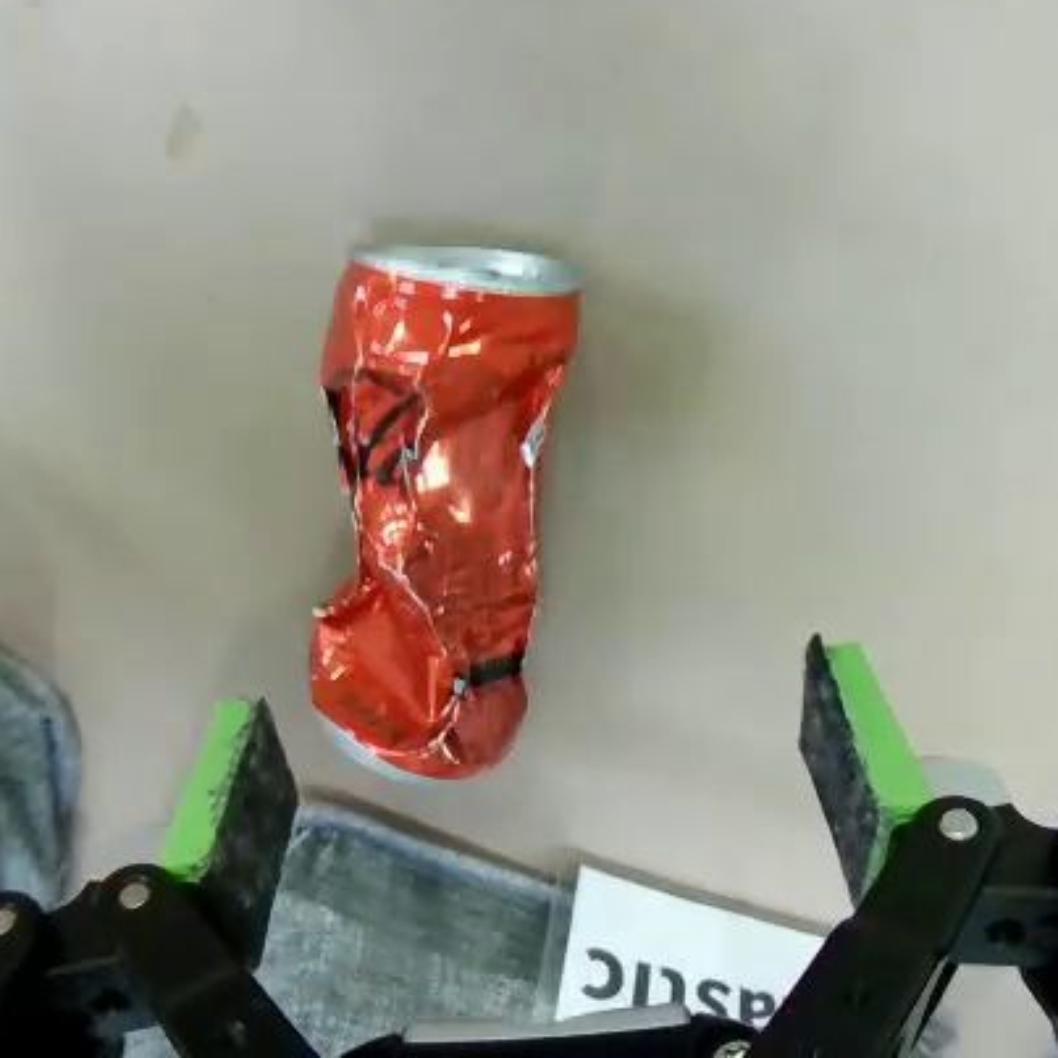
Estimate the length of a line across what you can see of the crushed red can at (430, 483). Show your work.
Physical span ≈ 12.1 cm
Endpoints: (392, 769), (462, 249)
Span in pixels = √((462 - 392)² + (769 - 249)²) = 525 px
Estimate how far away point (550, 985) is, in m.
0.241
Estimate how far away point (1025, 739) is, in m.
0.259
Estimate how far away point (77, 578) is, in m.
0.256
